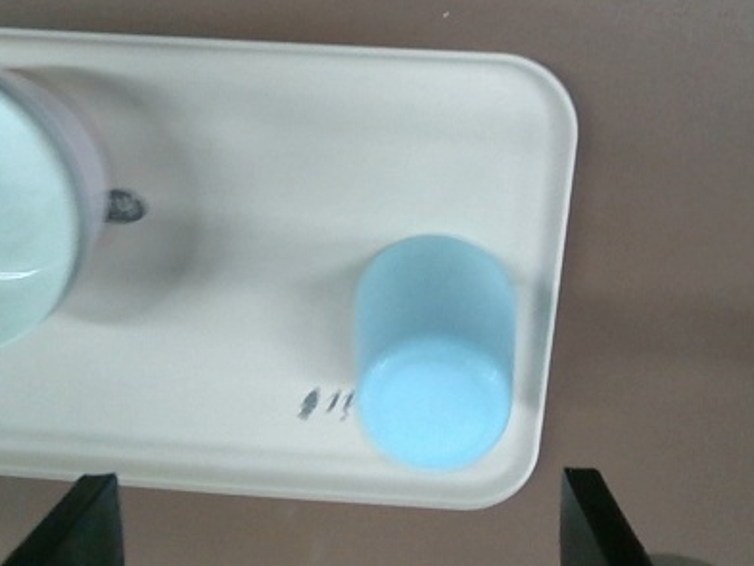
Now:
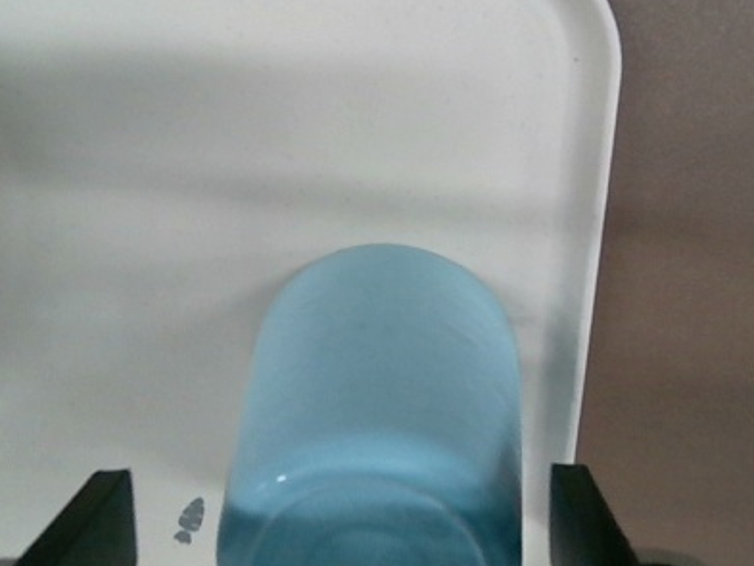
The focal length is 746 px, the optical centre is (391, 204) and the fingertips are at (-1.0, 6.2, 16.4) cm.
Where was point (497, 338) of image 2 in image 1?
[501, 291]
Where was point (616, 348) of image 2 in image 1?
[578, 300]
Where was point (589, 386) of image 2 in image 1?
[560, 322]
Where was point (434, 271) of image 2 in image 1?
[463, 250]
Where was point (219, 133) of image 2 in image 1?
[335, 170]
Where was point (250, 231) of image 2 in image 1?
[353, 227]
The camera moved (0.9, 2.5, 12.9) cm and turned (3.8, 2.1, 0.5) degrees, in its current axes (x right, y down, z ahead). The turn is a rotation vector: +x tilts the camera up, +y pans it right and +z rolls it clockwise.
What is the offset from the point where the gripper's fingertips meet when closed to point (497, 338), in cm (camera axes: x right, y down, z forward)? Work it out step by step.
In image 1: (501, 291)
Lens distortion: small
Corrected for the turn = (501, 291) rotated by (-3.8, -2.1, -0.5) degrees = (475, 340)
Parallax in x = 475 − 497 = -22 px
Pixels from centre = 475 − 391 = 84 px
Depth = (focal length × move right − pixels from centre × move ahead) ÷ parallax = (746 × 0.9 − 84 × 12.9) ÷ (-22) = (671.4 − 1083.6) ÷ (-22) = -412.2 ÷ (-22) = 18.7 cm
Right of the camera = (x − centre x) × depth ÷ focal length = (497 − 391) × 18.7 ÷ 746 = 2.7 cm
Down from the camera = (y − centre y) × depth ÷ focal length = (338 − 204) × 18.7 ÷ 746 = 3.4 cm
From the fingertips = (right, down, depth) − fingertips = (2.7, 3.4, 18.7) − (-1.0, 6.2, 16.4) = (3.7, -2.8, 2.3) cm
Is that point where the fingertips would close? no
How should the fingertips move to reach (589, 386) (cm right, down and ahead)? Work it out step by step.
In image 1: (560, 322)
Lens distortion: small
Corrected for the turn = (560, 322) rotated by (-3.8, -2.1, -0.5) degrees = (535, 371)
Parallax in x = 535 − 589 = -54 px
Pixels from centre = 535 − 391 = 144 px
Depth = (focal length × move right − pixels from centre × move ahead) ÷ parallax = (746 × 0.9 − 144 × 12.9) ÷ (-54) = (671.4 − 1857.6) ÷ (-54) = -1186.2 ÷ (-54) = 22.0 cm
Right of the camera = (x − centre x) × depth ÷ focal length = (589 − 391) × 22.0 ÷ 746 = 5.8 cm
Down from the camera = (y − centre y) × depth ÷ focal length = (386 − 204) × 22.0 ÷ 746 = 5.4 cm
From the fingertips = (right, down, depth) − fingertips = (5.8, 5.4, 22.0) − (-1.0, 6.2, 16.4) = (6.8, -0.8, 5.6) cm
Is that point where the fingertips would close? no
